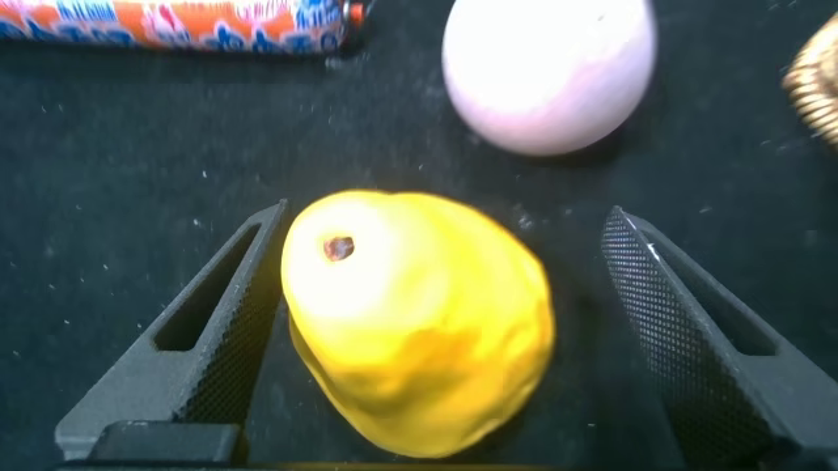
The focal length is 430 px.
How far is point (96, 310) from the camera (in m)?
0.15
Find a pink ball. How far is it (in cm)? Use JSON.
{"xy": [547, 59], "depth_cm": 12.2}
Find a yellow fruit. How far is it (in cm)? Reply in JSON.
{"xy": [414, 285], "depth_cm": 7.2}
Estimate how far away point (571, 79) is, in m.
0.12
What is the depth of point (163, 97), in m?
0.17
